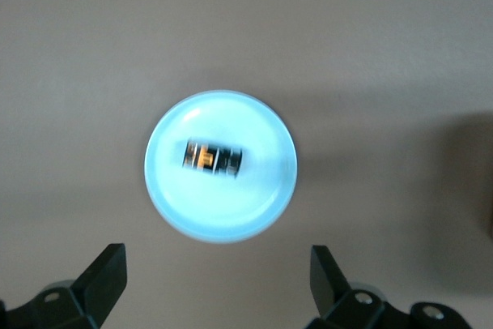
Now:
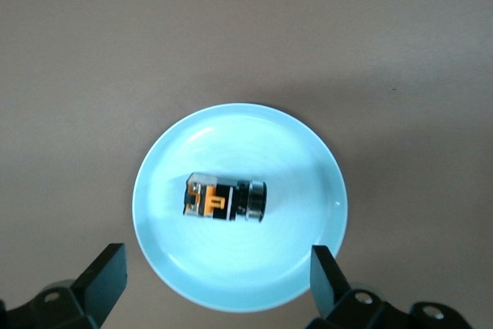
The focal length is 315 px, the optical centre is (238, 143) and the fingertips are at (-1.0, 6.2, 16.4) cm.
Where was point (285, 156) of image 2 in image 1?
[258, 133]
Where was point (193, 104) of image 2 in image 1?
[197, 89]
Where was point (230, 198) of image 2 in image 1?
[216, 158]
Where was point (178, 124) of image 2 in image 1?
[184, 102]
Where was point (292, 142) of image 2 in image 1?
[264, 124]
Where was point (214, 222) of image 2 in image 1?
[204, 174]
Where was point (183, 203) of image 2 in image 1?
[182, 159]
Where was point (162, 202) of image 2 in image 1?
[167, 157]
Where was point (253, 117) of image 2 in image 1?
[239, 103]
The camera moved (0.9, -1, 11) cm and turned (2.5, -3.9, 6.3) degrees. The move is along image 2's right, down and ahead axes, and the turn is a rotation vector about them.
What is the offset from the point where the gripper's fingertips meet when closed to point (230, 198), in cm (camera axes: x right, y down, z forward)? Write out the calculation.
Match in image 1: (216, 158)
Lens distortion: small
Corrected for the turn = (216, 158) rotated by (-2.5, 3.9, -6.3) degrees = (240, 173)
Parallax in y = 173 − 198 = -25 px
Pixels from centre = 173 − 143 = 30 px
Depth = (focal length × move down − pixels from centre × move ahead) ÷ parallax = (315 × (-1) − 30 × 11) ÷ (-25) = (-315 − 330) ÷ (-25) = -645 ÷ (-25) = 25.8 cm
Right of the camera = (x − centre x) × depth ÷ focal length = (230 − 238) × 25.8 ÷ 315 = -0.7 cm
Down from the camera = (y − centre y) × depth ÷ focal length = (198 − 143) × 25.8 ÷ 315 = 4.5 cm
Offset = (right, down, depth) − fingertips = (-0.7, 4.5, 25.8) − (-1.0, 6.2, 16.4) = (0.3, -1.7, 9.4) cm
Is that point where the fingertips would close? no
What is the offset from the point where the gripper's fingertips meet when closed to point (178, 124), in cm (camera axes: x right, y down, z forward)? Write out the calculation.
Match in image 1: (184, 102)
Lens distortion: small
Corrected for the turn = (184, 102) rotated by (-2.5, 3.9, -6.3) degrees = (203, 121)
Parallax in x = 203 − 178 = 25 px
Pixels from centre = 203 − 238 = -35 px
Depth = (focal length × move right − pixels from centre × move ahead) ÷ parallax = (315 × 0.9 − (-35) × 11) ÷ 25 = (283.5 − (-385)) ÷ 25 = 668.5 ÷ 25 = 26.7 cm
Right of the camera = (x − centre x) × depth ÷ focal length = (178 − 238) × 26.7 ÷ 315 = -5.1 cm
Down from the camera = (y − centre y) × depth ÷ focal length = (124 − 143) × 26.7 ÷ 315 = -1.6 cm
Offset = (right, down, depth) − fingertips = (-5.1, -1.6, 26.7) − (-1.0, 6.2, 16.4) = (-4.1, -7.8, 10.3) cm
Is that point where the fingertips would close? no
